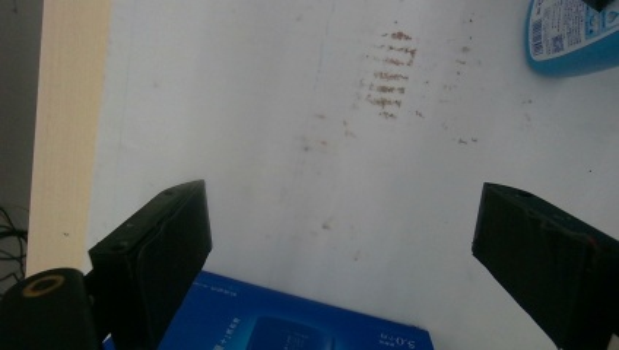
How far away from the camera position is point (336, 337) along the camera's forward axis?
26.9 centimetres

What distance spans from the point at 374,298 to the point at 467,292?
3.43 inches

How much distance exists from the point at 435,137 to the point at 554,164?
0.102 m

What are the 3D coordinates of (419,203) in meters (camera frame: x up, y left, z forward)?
(-0.026, -0.100, 0.288)

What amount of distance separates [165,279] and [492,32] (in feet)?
0.969

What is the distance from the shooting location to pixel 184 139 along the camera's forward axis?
30.5 cm

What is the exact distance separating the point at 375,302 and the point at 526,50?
0.257 m

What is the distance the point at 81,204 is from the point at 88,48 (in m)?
0.169

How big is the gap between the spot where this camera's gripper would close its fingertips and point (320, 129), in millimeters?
181

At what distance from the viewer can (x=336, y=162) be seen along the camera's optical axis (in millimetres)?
291

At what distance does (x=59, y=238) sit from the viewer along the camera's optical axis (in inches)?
14.36

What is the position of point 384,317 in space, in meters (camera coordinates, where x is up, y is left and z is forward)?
(-0.140, -0.074, 0.311)

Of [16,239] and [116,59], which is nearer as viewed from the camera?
[116,59]

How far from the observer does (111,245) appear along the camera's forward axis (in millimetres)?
62

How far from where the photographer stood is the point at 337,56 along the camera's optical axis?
0.275 meters

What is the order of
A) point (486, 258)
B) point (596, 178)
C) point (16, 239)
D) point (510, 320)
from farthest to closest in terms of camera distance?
point (16, 239), point (510, 320), point (596, 178), point (486, 258)

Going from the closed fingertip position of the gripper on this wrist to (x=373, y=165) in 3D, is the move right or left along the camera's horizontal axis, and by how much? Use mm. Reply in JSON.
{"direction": "right", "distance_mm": 47}

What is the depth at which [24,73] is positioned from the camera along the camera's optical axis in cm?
104.3

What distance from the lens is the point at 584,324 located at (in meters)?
0.062

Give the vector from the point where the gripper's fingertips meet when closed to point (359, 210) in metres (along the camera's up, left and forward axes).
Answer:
(-0.025, -0.037, 0.182)

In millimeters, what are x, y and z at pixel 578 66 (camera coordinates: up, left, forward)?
(72, -178, 209)

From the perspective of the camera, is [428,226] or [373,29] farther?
[428,226]

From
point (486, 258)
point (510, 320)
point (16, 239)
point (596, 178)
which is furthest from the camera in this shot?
point (16, 239)

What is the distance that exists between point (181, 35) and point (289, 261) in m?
0.236

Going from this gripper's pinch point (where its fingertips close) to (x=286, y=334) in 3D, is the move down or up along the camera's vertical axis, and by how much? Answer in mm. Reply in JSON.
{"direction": "down", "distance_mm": 123}

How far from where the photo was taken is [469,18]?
257mm

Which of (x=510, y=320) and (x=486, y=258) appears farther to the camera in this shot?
(x=510, y=320)
